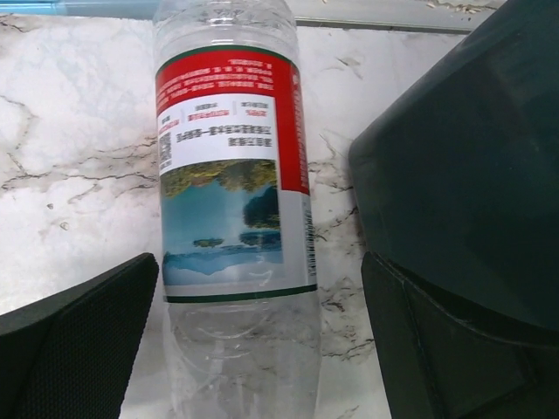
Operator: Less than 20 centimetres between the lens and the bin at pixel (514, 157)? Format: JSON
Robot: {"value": true}
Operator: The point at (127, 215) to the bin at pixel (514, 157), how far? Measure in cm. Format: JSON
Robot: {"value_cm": 15.7}
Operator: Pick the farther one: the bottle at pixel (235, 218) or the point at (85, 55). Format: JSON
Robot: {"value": "point at (85, 55)"}
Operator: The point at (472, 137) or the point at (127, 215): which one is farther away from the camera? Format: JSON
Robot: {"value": "point at (127, 215)"}
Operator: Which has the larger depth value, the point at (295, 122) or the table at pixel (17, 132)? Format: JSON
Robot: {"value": "table at pixel (17, 132)"}
